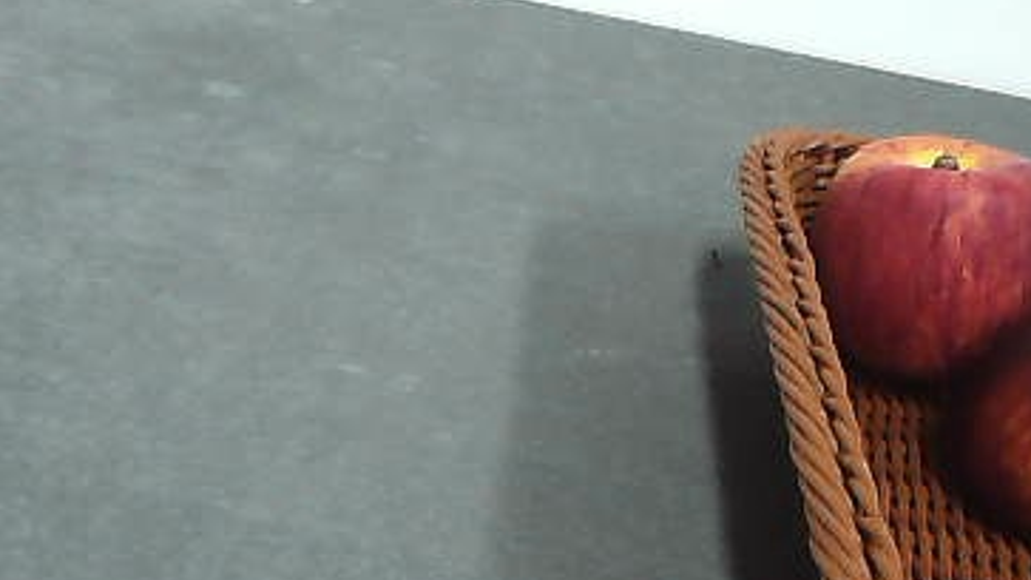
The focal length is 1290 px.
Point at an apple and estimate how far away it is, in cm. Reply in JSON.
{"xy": [938, 228], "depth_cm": 35.9}
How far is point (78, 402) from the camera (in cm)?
34.6
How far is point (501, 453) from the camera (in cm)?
35.7
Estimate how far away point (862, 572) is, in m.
0.240
